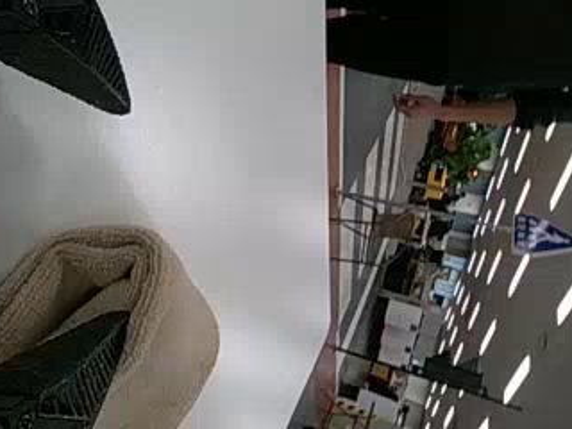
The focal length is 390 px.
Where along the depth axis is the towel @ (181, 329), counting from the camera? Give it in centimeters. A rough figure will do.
25 cm

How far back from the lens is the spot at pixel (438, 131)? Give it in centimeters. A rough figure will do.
755 cm

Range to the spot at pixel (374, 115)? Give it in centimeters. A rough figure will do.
434 cm

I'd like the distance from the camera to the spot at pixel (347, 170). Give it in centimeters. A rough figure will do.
383 cm

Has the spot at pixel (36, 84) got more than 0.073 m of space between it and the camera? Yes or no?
Yes

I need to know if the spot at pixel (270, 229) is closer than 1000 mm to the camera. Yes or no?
Yes

